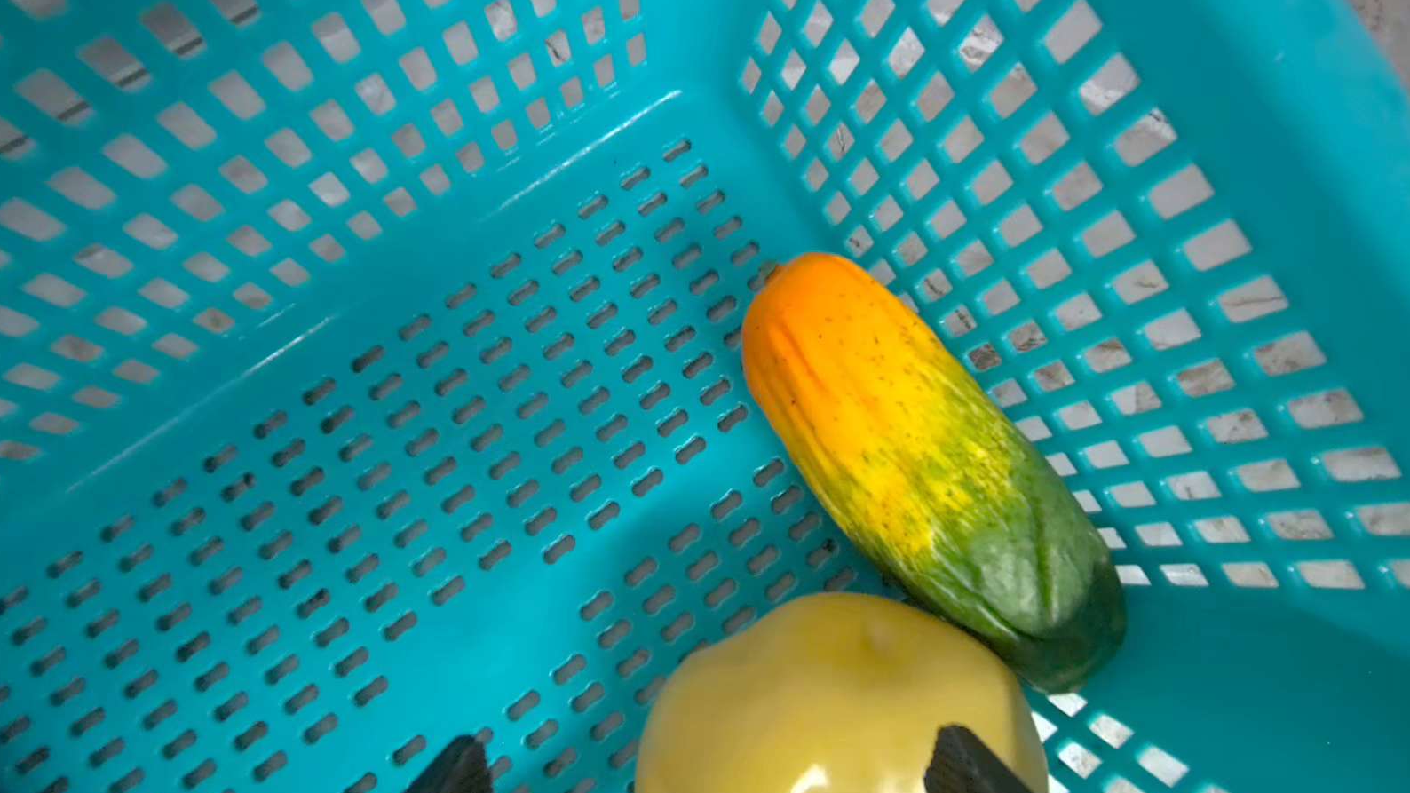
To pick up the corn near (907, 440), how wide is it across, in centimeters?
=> 4.5cm
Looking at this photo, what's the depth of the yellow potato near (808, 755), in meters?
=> 0.120m
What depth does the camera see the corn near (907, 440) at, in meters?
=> 0.135m
